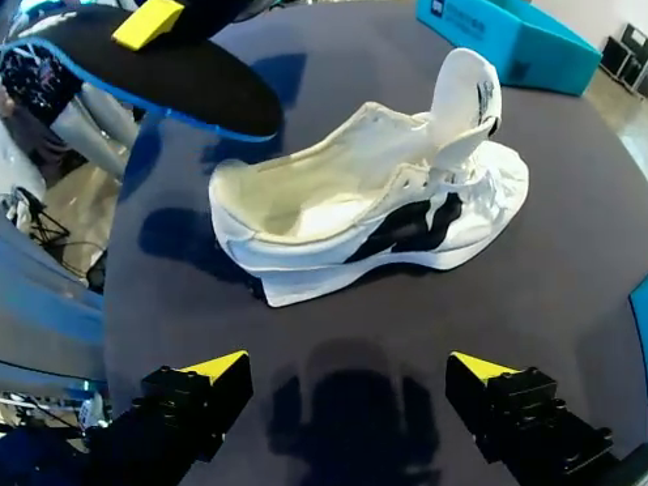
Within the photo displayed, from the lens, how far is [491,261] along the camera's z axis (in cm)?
22.9

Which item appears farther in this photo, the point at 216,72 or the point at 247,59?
the point at 247,59

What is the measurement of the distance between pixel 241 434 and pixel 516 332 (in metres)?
0.263

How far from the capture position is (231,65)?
139 millimetres

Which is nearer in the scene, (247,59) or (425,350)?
(425,350)

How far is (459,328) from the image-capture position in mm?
208

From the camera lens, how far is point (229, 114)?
121mm

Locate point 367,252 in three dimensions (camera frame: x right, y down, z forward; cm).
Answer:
(3.1, 0.7, 19.1)

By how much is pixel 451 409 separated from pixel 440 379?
0.096 feet

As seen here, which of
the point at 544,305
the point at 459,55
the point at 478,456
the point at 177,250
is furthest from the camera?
the point at 177,250

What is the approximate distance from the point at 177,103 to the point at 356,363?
0.213 metres

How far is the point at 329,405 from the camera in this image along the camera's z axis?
0.193m

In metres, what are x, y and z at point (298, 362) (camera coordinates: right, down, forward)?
(-0.022, 0.098, 0.211)

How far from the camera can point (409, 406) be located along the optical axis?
0.185m

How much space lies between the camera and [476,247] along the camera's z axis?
0.218 m

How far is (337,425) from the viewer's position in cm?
18.5

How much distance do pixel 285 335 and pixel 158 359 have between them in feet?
0.452

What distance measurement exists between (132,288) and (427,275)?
313mm

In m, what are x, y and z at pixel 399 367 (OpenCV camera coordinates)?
(0.060, 0.101, 0.200)

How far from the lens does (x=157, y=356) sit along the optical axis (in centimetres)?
22.1

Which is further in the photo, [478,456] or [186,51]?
[478,456]

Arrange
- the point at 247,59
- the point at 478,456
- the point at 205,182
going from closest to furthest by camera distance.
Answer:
1. the point at 478,456
2. the point at 205,182
3. the point at 247,59

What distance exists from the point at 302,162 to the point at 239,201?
61 mm
